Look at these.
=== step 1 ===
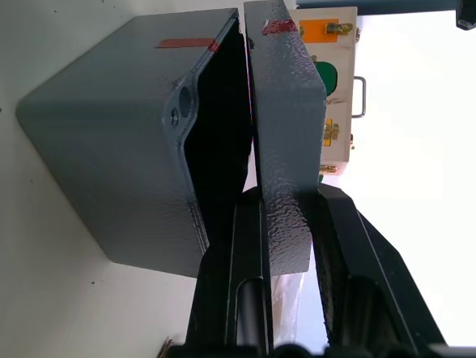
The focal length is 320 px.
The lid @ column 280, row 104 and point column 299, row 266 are 6.2 cm apart.
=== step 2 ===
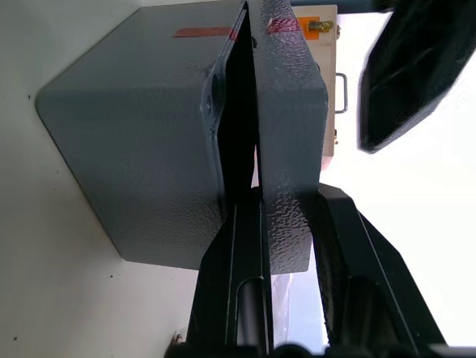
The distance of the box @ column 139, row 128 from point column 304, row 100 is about 3.9 cm.
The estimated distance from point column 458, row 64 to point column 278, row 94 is 7.2 cm.
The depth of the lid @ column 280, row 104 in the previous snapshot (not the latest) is 7.5 cm.
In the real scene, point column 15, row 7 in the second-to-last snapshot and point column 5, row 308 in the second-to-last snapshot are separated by 7.1 cm, point to point.
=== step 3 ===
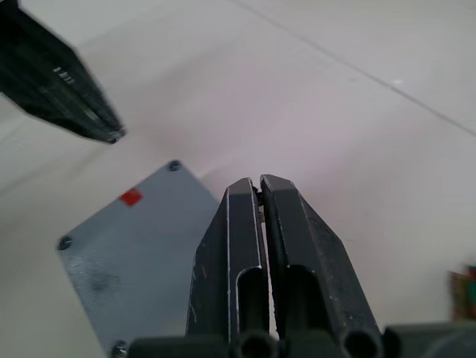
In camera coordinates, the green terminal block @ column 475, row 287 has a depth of 16.3 cm.
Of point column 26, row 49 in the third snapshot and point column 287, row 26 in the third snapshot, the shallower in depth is point column 26, row 49 in the third snapshot.
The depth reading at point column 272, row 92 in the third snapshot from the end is 7.4 cm.
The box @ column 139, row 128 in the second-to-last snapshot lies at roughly 7.3 cm from the camera.
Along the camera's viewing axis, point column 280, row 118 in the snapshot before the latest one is 7.5 cm out.
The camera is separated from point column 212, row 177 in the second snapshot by 8.2 cm.
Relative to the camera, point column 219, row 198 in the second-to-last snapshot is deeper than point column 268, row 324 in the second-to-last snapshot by 2.2 cm.
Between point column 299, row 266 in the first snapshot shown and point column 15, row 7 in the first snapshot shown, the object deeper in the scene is point column 299, row 266 in the first snapshot shown.
